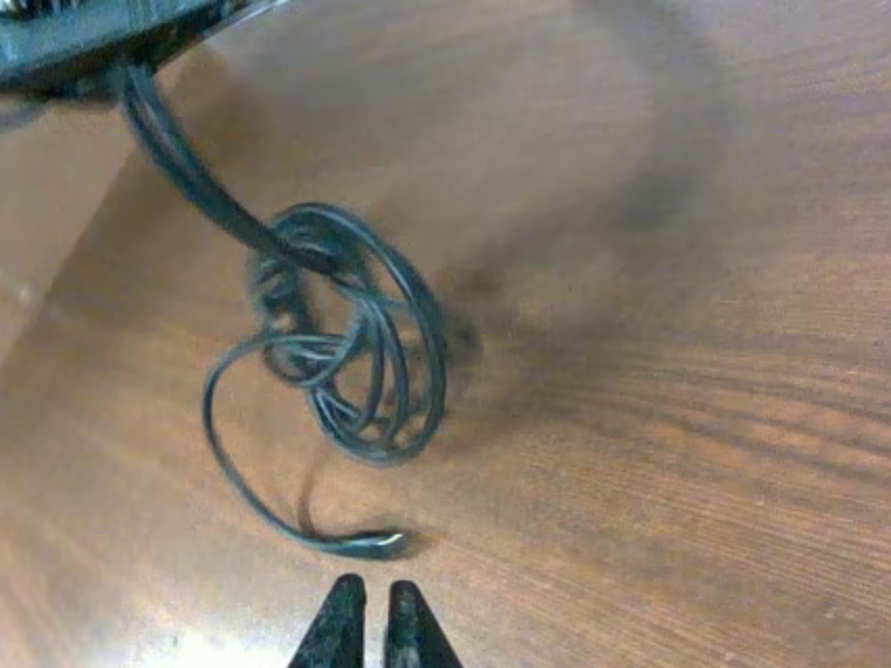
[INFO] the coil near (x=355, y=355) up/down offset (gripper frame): down by 8.1 centimetres
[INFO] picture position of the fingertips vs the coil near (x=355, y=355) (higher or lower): lower
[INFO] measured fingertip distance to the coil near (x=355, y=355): 29.7 centimetres
